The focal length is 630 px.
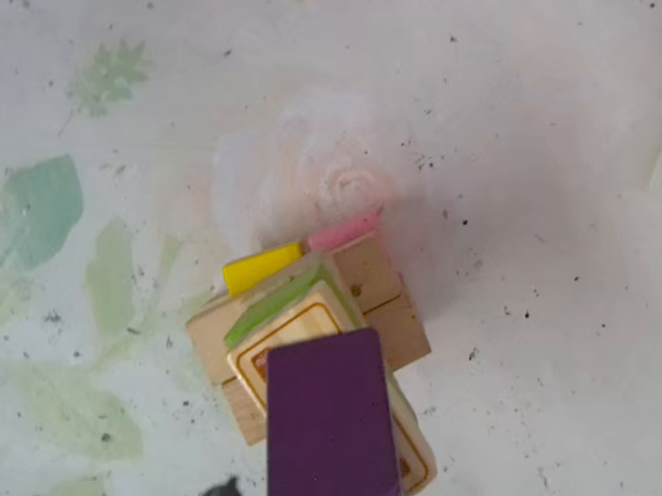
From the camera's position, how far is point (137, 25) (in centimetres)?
28.7

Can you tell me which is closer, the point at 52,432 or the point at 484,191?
the point at 484,191

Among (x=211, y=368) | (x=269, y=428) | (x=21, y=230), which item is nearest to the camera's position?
(x=269, y=428)

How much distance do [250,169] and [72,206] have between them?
0.233 feet

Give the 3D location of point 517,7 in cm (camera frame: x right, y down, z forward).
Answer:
(8.6, -10.4, 27.4)

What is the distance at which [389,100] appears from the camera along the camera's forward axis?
28.4 cm

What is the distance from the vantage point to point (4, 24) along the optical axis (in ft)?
0.952

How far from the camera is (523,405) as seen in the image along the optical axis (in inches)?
11.83

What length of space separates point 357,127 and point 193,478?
6.23 inches

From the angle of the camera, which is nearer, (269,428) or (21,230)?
(269,428)

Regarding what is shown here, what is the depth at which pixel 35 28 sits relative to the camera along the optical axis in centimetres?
29.0

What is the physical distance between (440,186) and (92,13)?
16.0 cm

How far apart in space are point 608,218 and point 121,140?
0.718 feet

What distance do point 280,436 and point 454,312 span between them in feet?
0.481

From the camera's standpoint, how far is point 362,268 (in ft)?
0.823

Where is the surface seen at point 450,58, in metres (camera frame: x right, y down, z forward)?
(0.055, -0.080, 0.279)

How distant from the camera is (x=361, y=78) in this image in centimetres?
28.3

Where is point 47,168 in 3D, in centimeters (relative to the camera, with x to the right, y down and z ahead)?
(-11.0, -3.3, 29.8)

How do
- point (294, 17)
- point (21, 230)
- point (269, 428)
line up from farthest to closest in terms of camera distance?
point (21, 230) > point (294, 17) > point (269, 428)

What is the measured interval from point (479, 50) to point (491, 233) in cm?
8.0

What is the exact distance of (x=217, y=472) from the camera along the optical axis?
31.3 centimetres

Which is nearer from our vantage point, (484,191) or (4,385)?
(484,191)

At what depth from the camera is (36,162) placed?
0.298 metres
